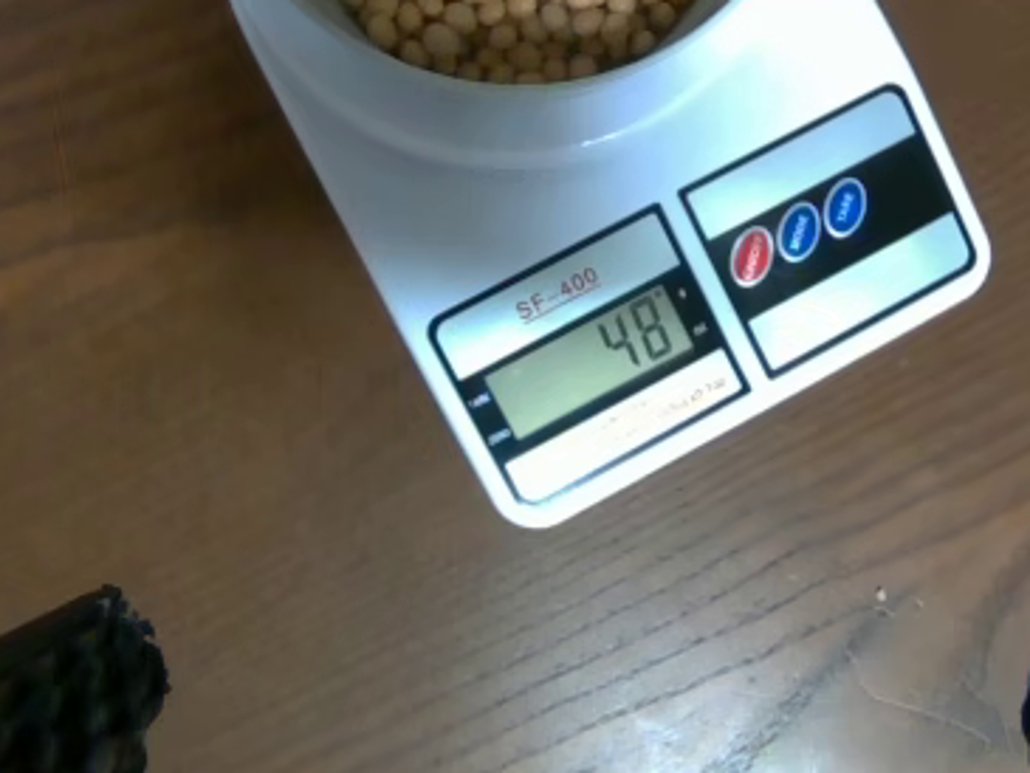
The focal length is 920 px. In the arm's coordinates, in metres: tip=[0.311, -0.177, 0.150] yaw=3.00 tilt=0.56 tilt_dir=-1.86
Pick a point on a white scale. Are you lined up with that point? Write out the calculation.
White scale: at (627, 291)
Spot straight below the gripper: (542, 518)
Error right in the image ≈ 0.021 m
Error up in the image ≈ 0.059 m
Image right, in the arm's axes = (cos(yaw), sin(yaw)) = (cos(3.00), sin(3.00)) = (-0.990, 0.141)
Image up, in the arm's axes = (-sin(yaw), cos(yaw)) = (-0.141, -0.990)
Move = error right × image right + error up × image up = 0.021 × (-0.990, 0.141) + 0.059 × (-0.141, -0.990) = (-0.029, -0.055) m
New position = tip + move = (0.311, -0.177) + (-0.029, -0.055) = (0.282, -0.232) m
Distance to move = √((-0.029)² + (-0.055)²) = 0.062 m
Lined up (within 0.02 m)? 0.062 ≥ 0.02, so no
